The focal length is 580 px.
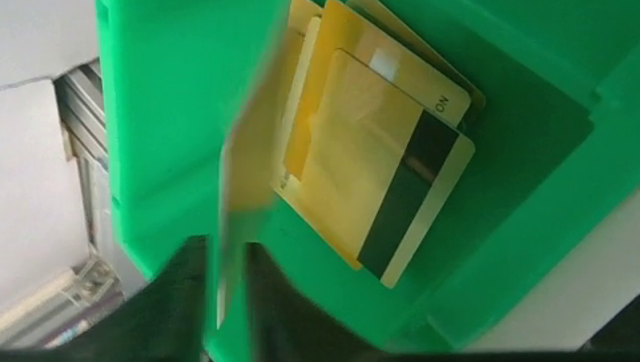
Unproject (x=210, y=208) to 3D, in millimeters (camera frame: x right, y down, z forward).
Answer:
(-47, 12, 245)

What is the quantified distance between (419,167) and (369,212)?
35 millimetres

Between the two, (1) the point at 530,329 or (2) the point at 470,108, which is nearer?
(1) the point at 530,329

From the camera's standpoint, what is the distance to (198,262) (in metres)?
0.123

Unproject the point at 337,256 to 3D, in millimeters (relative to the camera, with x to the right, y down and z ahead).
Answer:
(6, 32, 249)

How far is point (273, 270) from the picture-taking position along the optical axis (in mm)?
120

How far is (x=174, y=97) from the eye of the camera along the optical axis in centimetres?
18.5

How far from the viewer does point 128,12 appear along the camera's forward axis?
14.5 centimetres

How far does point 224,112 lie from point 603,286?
5.77 inches

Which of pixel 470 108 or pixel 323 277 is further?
pixel 323 277

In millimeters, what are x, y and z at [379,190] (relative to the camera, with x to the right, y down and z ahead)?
(20, 4, 204)

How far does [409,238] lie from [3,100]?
300 millimetres

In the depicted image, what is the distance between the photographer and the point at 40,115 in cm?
40.2

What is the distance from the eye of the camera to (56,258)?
54.7 centimetres

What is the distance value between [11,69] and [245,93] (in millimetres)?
228

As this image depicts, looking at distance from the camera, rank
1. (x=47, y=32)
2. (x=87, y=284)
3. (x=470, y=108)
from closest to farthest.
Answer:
1. (x=470, y=108)
2. (x=47, y=32)
3. (x=87, y=284)

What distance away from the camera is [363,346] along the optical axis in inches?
3.27

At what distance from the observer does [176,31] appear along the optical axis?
16.3 centimetres

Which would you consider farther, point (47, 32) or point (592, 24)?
point (47, 32)

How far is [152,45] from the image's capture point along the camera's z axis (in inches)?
6.29

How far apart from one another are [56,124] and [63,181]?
0.238 feet

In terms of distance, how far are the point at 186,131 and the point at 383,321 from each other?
10.8 centimetres

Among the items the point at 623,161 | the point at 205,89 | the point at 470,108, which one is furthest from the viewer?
the point at 205,89
